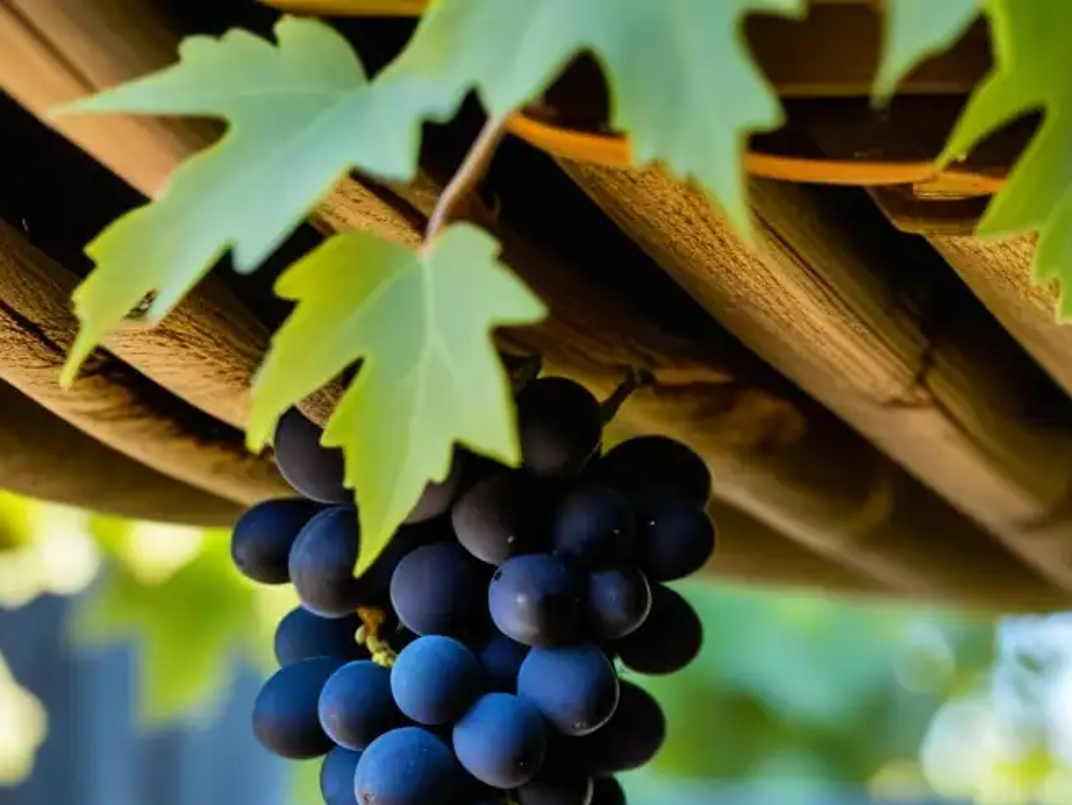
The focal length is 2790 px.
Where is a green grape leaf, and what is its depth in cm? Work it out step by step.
Pixel: (248, 166)
Opposite edges: (66, 368), (358, 63)
Apparent size = sqrt((358 - 66)^2 + (368 - 63)^2) = 422 px
Real size: about 6.6 cm
Distance from the camera = focal length * real size / apparent size = 2790 * 6.6 / 422 = 43.6 cm
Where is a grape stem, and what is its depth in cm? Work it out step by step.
Pixel: (466, 179)
Opposite edges: (423, 248), (504, 115)
Apparent size = sqrt((504 - 423)^2 + (248 - 115)^2) = 156 px
Real size: about 2.5 cm
Distance from the camera = focal length * real size / apparent size = 2790 * 2.5 / 156 = 44.7 cm
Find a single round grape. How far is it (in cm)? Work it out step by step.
Pixel: (656, 469)
Opposite edges: (602, 459), (708, 477)
Apparent size = sqrt((708 - 602)^2 + (477 - 459)^2) = 108 px
Real size: about 2.1 cm
Distance from the camera = focal length * real size / apparent size = 2790 * 2.1 / 108 = 54.2 cm
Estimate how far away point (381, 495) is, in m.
0.450
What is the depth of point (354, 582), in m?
0.544
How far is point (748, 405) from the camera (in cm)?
60.1
